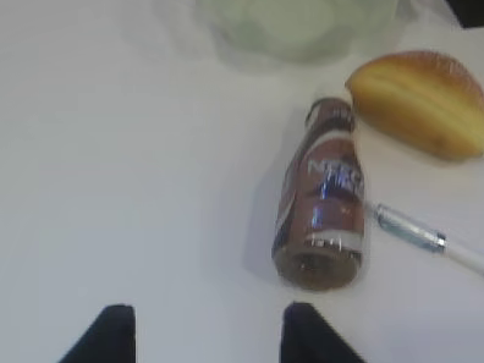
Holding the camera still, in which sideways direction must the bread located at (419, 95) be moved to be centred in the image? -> Left.
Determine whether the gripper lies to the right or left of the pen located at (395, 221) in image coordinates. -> Left.
